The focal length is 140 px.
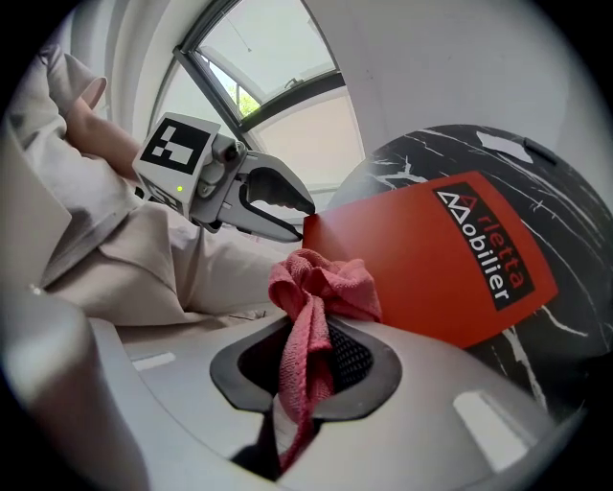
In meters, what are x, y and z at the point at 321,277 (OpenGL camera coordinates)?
(0.010, -0.027, -0.107)

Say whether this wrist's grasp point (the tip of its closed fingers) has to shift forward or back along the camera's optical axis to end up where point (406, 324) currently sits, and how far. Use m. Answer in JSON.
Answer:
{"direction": "back", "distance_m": 0.020}

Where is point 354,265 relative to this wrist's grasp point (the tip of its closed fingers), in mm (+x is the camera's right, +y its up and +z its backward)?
(45, 33, -7)

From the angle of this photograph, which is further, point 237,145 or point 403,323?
point 237,145

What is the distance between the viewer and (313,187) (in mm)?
1360

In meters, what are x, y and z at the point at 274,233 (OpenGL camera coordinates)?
(-0.035, 0.008, -0.151)

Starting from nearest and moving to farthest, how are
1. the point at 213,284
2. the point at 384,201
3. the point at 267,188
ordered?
the point at 384,201, the point at 267,188, the point at 213,284

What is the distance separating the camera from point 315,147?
3.300ft

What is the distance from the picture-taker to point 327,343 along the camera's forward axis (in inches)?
2.80

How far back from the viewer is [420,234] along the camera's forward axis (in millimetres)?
116

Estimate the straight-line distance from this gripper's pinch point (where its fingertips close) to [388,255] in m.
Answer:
0.090

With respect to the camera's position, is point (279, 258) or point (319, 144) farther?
point (319, 144)

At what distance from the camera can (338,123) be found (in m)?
0.788

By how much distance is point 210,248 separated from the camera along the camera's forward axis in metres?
0.236

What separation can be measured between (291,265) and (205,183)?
11.6 centimetres

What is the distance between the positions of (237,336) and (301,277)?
5.7 cm

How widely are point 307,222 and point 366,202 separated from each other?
7.7 cm

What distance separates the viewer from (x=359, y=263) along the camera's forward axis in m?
0.115

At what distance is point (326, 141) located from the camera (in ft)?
3.069

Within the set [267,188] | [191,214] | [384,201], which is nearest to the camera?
[191,214]

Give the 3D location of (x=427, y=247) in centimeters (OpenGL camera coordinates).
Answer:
(10.5, -0.6, -10.7)

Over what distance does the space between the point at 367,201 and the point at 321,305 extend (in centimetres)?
12.9

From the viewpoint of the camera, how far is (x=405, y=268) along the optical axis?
0.354 ft

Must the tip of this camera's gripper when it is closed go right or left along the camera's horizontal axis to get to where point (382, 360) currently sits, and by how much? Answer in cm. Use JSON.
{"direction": "right", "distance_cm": 3.8}

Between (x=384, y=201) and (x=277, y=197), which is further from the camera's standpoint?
(x=277, y=197)

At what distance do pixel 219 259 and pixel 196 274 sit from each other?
0.050 m

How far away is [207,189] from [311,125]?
1.057 meters
